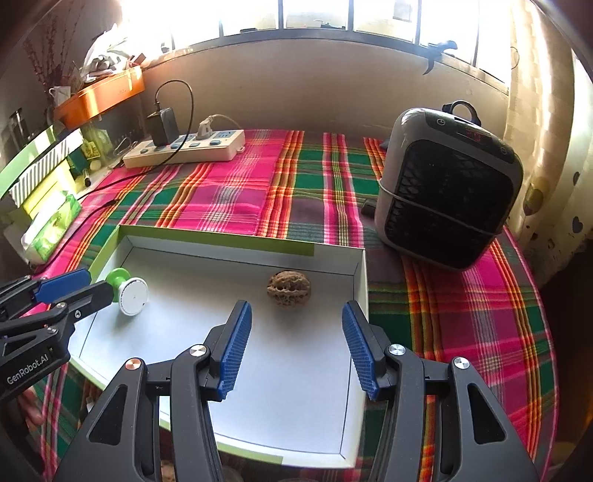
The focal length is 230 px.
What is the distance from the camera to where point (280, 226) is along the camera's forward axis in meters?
0.23

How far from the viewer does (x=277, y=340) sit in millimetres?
153

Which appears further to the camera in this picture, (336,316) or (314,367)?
(336,316)

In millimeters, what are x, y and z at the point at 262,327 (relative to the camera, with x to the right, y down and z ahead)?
(-24, 58, 160)

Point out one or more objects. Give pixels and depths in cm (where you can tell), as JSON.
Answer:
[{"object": "grey-and-black heater", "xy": [449, 185], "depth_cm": 13.3}, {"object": "green-and-white thread spool", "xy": [132, 294]}, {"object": "brown walnut", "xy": [289, 288], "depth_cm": 15.4}]

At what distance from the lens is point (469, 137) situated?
0.11m

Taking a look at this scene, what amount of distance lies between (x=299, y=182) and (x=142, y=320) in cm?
23.7

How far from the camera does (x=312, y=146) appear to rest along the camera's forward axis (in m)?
0.36

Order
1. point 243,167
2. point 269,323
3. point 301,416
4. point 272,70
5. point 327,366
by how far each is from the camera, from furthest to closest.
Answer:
point 272,70, point 243,167, point 269,323, point 327,366, point 301,416

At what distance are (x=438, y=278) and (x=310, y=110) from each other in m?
0.42

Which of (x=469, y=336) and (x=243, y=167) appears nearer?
(x=469, y=336)

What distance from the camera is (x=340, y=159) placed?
325 millimetres

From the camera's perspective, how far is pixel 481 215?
0.13 meters

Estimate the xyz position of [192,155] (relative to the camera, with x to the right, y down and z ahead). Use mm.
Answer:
(-167, -152, 322)

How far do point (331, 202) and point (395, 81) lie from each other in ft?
1.09

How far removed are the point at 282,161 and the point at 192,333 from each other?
0.864ft

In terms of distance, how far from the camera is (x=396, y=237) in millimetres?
186

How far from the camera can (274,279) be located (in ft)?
0.52
